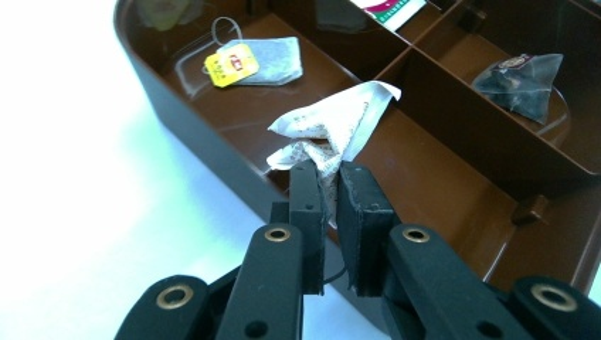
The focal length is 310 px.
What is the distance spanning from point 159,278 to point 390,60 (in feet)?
0.614

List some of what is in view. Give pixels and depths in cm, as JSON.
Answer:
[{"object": "yellow tag", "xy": [228, 65], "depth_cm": 20.8}, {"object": "crumpled white packet", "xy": [333, 128], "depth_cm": 10.4}, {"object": "brown tray", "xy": [176, 106], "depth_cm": 14.4}]

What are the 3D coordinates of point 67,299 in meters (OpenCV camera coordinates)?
(-0.115, 0.064, 0.150)

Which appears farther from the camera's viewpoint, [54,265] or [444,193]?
[444,193]

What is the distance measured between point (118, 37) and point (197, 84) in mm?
64

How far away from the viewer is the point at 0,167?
172 millimetres

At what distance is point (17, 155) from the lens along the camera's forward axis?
176mm

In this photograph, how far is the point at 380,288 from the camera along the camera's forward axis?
0.079 m

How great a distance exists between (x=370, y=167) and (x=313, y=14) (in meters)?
0.116

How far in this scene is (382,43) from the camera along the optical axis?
0.195m

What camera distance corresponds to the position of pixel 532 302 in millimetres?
53

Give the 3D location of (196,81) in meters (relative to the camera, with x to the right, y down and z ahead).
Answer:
(-0.070, -0.060, 0.205)

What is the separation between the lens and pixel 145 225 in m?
0.169

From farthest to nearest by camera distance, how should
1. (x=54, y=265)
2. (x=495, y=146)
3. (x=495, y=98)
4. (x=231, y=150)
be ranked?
1. (x=495, y=98)
2. (x=495, y=146)
3. (x=54, y=265)
4. (x=231, y=150)

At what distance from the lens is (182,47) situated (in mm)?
209

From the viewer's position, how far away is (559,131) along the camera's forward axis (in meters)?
0.233

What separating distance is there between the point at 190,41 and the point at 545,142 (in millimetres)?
226

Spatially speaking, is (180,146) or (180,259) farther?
(180,146)
